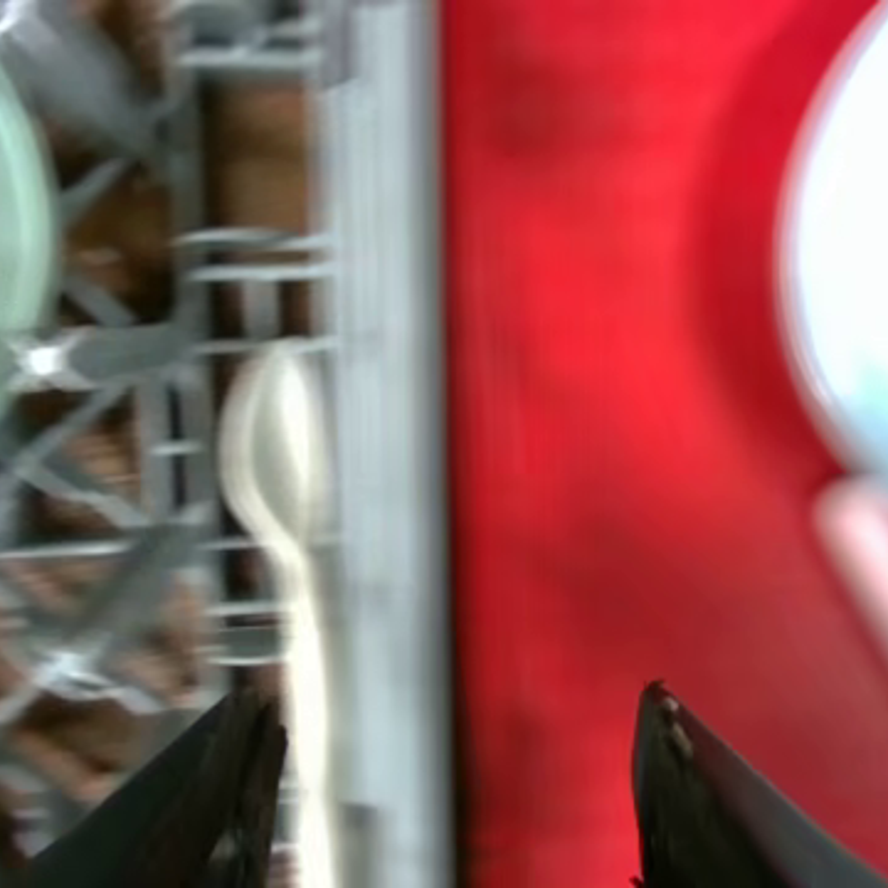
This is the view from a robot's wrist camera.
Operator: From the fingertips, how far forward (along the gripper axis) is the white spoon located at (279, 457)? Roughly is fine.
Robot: 0.12 metres
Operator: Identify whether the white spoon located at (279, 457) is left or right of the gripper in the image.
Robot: left
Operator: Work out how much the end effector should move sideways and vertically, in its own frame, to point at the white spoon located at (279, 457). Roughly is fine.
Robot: 0.05 metres to the left, 0.03 metres down
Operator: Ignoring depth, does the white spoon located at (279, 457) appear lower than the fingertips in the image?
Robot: no
